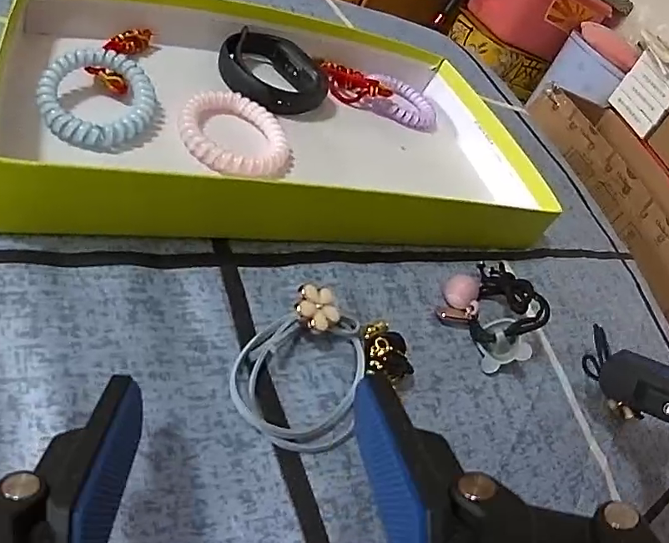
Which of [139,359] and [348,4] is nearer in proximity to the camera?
[139,359]

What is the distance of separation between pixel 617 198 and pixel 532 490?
64.4 cm

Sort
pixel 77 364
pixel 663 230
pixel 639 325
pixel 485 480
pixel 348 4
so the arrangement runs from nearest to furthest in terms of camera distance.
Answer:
1. pixel 485 480
2. pixel 77 364
3. pixel 639 325
4. pixel 348 4
5. pixel 663 230

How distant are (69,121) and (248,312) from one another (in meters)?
0.104

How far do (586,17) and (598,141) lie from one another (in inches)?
19.98

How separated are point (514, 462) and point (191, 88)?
226 mm

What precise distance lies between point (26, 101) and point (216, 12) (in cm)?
12.4

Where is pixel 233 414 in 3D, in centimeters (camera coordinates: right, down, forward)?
(-2.9, 4.3, 14.8)

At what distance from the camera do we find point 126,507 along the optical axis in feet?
0.381

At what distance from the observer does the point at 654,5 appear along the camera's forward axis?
937mm

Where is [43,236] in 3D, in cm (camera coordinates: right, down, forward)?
(-9.7, -1.1, 15.2)

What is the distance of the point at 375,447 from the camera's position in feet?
0.341

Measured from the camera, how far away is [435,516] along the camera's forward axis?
0.249 feet

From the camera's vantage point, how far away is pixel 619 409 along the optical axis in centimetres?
23.8

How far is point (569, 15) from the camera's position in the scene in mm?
969

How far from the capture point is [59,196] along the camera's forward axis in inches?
5.50

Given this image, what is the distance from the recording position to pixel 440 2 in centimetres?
109.1

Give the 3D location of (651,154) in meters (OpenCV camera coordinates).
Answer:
(0.617, -0.210, 0.828)

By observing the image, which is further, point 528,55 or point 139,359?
point 528,55

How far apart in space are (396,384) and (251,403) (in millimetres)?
59

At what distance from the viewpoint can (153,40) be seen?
9.87 inches

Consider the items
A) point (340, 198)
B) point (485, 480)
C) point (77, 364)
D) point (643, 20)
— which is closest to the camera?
point (485, 480)

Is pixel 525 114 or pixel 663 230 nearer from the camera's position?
pixel 525 114
